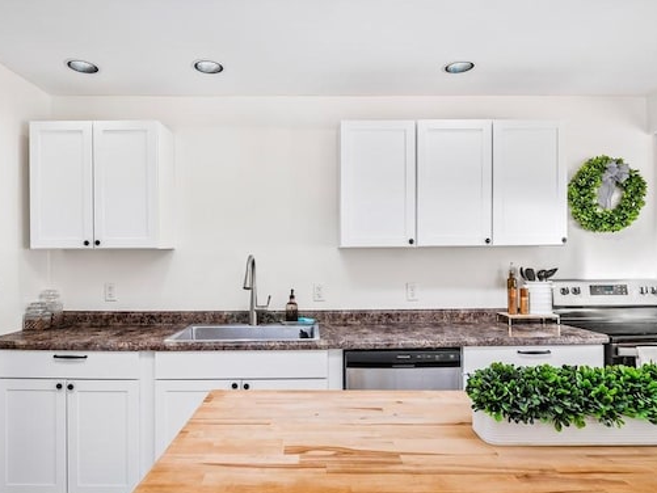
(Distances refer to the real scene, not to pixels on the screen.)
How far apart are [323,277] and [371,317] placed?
16.0 inches

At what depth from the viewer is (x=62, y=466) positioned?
2613 millimetres

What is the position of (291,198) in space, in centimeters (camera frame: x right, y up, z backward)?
(-24, 31, -331)

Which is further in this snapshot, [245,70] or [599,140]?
[599,140]

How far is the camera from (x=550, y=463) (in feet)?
3.65

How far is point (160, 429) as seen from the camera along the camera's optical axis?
103 inches

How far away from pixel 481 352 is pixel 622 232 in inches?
59.2

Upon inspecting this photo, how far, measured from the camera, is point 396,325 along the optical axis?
320cm

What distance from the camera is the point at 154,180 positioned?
115 inches

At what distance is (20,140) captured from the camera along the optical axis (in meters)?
2.95

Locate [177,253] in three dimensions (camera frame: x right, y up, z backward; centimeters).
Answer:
(-98, -5, -327)

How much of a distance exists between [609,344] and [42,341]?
2947 mm

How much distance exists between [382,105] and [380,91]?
0.46ft

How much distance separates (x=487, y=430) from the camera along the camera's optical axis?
1223 millimetres

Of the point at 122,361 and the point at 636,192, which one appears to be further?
the point at 636,192

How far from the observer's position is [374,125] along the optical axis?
9.75ft

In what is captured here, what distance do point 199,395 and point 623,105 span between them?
3.22 metres

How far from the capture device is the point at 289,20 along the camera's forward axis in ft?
7.18

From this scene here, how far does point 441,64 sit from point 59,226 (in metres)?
2.35

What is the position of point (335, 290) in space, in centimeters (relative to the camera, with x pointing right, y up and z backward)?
(4, -28, -331)
